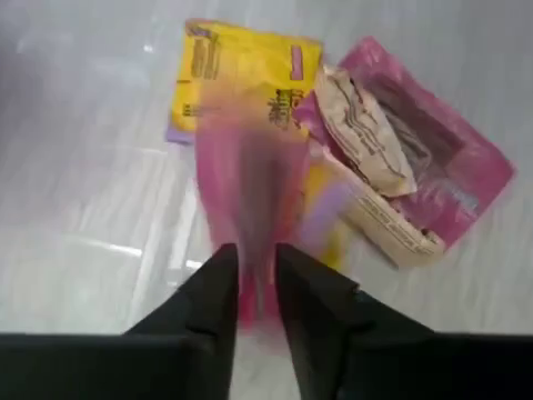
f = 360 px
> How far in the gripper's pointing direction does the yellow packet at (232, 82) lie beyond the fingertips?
11.5 centimeters
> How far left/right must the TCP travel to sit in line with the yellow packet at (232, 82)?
0.6 centimeters to the left
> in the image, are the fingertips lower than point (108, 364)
no
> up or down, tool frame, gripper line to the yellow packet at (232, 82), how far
5.0 centimeters up
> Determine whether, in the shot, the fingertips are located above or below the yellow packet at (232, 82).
below
